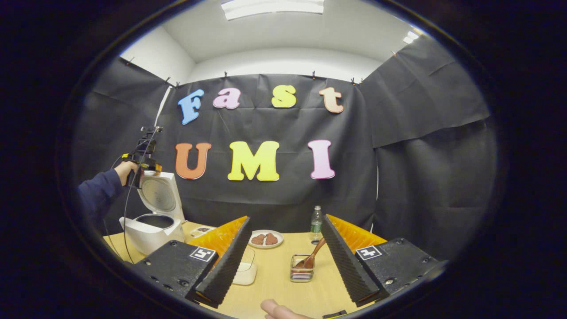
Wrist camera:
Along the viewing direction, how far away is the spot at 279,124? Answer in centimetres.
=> 101.1 centimetres.
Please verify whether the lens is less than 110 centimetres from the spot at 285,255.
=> Yes.
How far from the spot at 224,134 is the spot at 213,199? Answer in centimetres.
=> 53.1 centimetres.
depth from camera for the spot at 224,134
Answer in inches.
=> 38.1 inches.
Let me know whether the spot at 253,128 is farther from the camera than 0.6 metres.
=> Yes.
